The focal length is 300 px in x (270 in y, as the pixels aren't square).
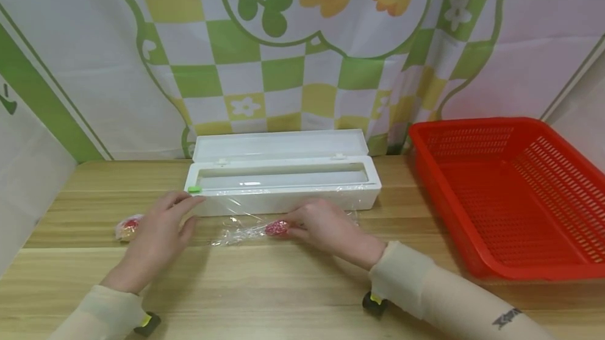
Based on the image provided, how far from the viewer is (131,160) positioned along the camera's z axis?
66.8 cm

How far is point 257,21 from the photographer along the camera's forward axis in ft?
1.41

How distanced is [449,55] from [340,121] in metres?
0.21

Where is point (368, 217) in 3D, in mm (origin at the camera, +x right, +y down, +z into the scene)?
(123, 101, 569)

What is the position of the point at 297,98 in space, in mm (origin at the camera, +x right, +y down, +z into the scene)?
(-11, -154, 591)

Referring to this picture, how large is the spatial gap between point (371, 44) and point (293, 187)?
0.28m

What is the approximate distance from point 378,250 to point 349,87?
0.32 meters

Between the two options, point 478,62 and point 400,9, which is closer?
point 400,9

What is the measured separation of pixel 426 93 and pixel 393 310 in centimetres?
42.5

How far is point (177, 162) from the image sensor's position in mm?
672

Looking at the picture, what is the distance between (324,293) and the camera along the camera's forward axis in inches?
18.07

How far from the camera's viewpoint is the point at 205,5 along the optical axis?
416 mm

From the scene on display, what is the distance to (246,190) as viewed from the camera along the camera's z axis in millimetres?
507

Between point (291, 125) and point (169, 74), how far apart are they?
0.851 ft

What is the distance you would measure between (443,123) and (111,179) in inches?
27.58

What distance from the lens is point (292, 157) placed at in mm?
566

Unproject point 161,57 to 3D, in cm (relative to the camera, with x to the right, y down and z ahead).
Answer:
(-21.9, -19.5, 45.9)

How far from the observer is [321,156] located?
571 mm

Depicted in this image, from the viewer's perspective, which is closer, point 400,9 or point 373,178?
point 400,9

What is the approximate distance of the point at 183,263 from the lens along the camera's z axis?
0.48m
